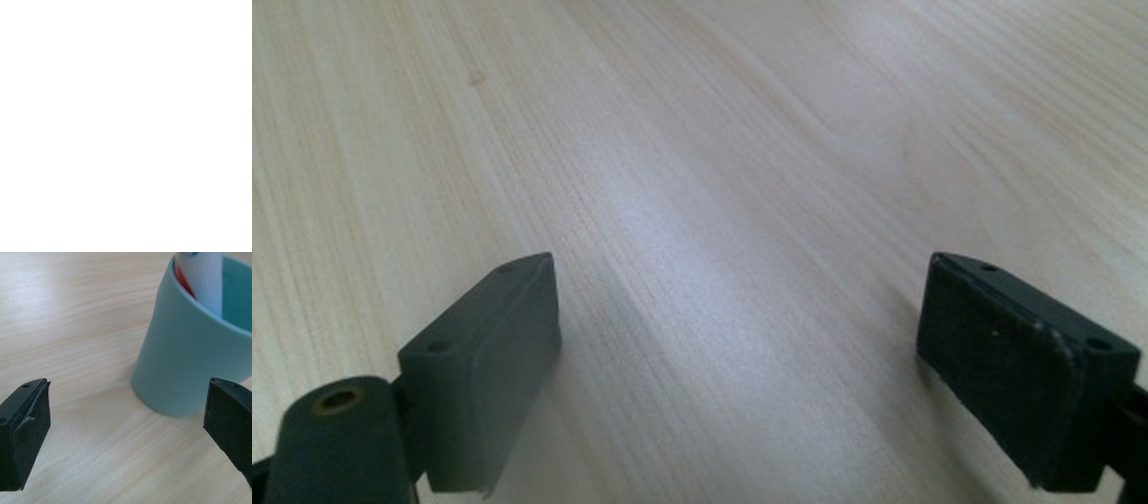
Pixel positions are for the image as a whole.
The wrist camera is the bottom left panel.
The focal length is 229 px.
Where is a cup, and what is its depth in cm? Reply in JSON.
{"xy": [220, 340], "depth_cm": 11.6}
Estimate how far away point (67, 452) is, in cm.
15.8
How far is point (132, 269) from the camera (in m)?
0.325
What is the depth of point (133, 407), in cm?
19.1
